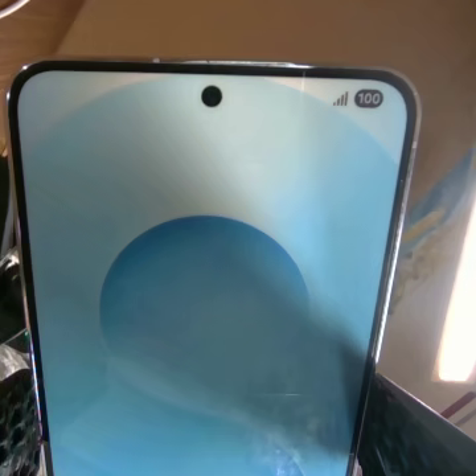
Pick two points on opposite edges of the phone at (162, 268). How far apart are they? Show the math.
True span ≈ 6.8 cm
Endpoints: (23, 268), (393, 268)
Apparent span = 393 - 23 = 370 px
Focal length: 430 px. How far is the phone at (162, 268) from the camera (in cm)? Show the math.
Distance = focal length × true span / apparent span = 430 × 6.8 / 370 = 7.9 cm
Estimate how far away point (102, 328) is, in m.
0.083
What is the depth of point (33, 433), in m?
0.090
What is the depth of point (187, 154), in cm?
7.3
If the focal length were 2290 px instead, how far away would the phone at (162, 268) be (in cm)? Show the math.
Distance = focal length × true span / apparent span = 2290 × 6.8 / 370 = 42.1 cm
